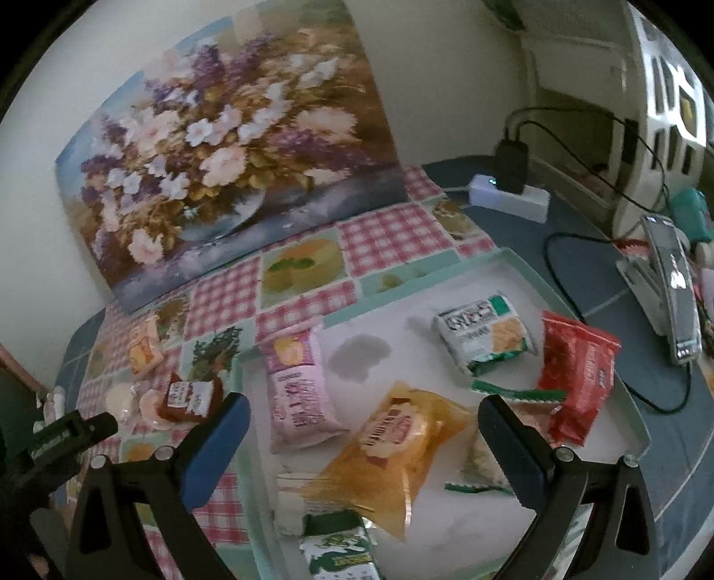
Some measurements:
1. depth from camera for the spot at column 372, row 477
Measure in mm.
129 mm
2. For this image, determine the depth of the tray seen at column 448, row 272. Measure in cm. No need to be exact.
25 cm
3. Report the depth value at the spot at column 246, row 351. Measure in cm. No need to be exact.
24 cm
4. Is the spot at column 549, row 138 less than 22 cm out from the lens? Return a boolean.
false
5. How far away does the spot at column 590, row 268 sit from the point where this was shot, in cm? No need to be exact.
24 cm
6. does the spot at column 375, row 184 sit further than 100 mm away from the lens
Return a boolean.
true
